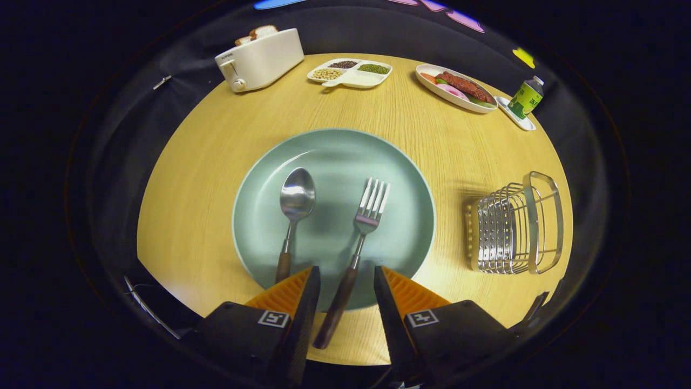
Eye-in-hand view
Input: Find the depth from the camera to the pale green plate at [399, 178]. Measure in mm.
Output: ~183 mm
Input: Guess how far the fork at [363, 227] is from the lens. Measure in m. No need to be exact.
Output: ~0.17 m
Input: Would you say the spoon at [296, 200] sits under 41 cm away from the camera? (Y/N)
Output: Y
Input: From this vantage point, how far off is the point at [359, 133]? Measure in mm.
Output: ~182 mm
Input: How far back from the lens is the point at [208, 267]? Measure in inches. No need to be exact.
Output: ~6 in
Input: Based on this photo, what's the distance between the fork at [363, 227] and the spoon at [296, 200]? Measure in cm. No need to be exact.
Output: ~7 cm
